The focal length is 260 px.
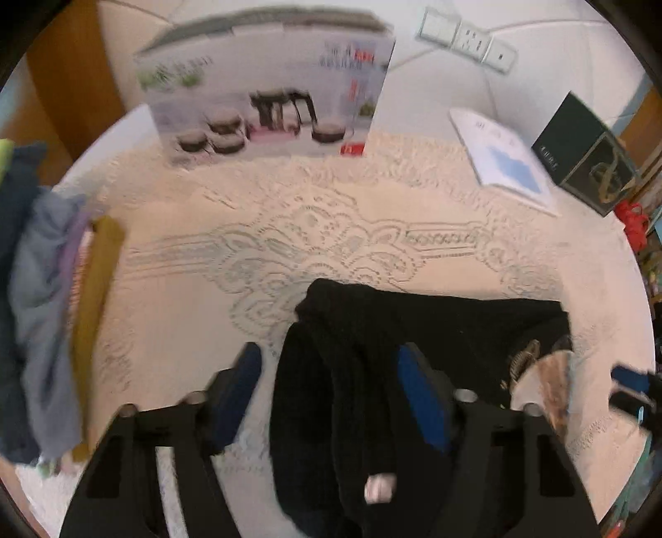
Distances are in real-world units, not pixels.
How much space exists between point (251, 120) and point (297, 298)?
15.7 cm

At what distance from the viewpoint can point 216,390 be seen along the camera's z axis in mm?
75

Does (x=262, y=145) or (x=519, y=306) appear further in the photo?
(x=262, y=145)

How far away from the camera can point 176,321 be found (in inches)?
6.16

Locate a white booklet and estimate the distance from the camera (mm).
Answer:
(505,162), 265 mm

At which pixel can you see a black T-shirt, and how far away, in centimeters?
(455,331), 16.0 centimeters

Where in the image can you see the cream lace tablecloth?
(331,232)

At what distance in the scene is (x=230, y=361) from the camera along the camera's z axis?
0.497 feet

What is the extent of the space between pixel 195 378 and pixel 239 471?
2.74 inches

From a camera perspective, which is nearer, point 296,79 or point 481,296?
point 296,79

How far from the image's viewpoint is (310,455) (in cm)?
12.5

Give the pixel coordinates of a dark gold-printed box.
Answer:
[588,153]

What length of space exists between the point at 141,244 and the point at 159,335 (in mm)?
85

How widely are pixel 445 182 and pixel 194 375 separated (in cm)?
29.2

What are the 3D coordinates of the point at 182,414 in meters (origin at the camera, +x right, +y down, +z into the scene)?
(-0.047, 0.043, 0.062)

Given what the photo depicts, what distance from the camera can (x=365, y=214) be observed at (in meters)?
0.209

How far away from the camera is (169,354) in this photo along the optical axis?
0.147 m

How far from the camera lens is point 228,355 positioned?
15.3 centimetres

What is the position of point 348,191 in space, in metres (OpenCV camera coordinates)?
(0.016, -0.077, 0.217)

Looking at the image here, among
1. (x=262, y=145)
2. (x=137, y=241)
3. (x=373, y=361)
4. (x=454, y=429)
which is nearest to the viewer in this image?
(x=454, y=429)

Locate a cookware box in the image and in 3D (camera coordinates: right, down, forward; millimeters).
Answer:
(269, 95), at (-49, -147, 161)

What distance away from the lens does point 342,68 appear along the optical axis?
0.478ft
